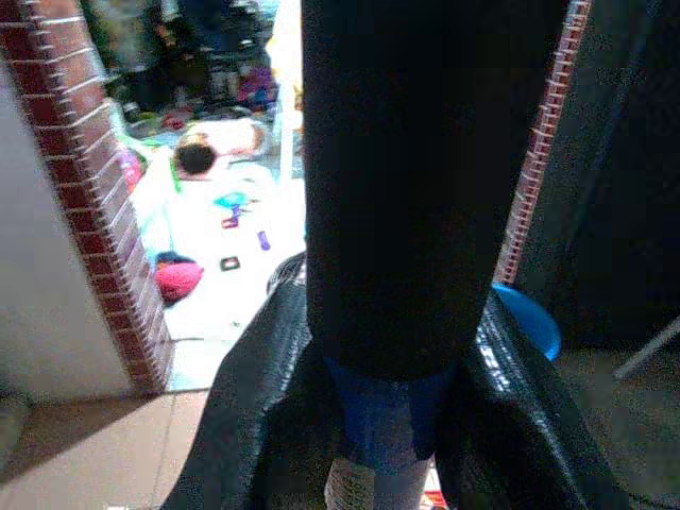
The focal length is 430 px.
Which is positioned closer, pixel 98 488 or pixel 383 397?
pixel 383 397

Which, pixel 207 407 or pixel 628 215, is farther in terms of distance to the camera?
pixel 628 215

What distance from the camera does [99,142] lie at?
77.3 centimetres

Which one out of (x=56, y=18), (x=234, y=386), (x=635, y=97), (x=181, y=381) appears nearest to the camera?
(x=234, y=386)

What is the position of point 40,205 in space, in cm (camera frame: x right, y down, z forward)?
(-52.9, -7.6, 75.3)

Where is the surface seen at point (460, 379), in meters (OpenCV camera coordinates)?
(0.017, 0.019, 0.063)

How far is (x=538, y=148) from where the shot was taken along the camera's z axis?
33.22 inches

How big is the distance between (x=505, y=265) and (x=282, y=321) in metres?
1.003

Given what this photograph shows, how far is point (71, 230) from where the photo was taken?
0.780 m

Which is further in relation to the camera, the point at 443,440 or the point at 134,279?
the point at 134,279

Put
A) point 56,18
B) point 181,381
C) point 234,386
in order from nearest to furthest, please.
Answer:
point 234,386 → point 56,18 → point 181,381

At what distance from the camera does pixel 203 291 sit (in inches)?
51.72

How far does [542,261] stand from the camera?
956 millimetres

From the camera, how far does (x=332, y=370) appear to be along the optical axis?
0.062 meters

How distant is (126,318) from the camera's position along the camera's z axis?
0.889 metres

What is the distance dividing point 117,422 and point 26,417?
0.201 metres

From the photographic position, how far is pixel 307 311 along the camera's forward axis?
0.212 ft

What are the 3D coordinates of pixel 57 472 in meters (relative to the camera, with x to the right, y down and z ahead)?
(-0.572, 0.450, 0.865)

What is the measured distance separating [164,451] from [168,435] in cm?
3.6

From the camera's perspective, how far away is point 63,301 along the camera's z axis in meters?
0.859

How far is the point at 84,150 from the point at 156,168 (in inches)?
20.05

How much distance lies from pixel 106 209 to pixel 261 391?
85.0 centimetres
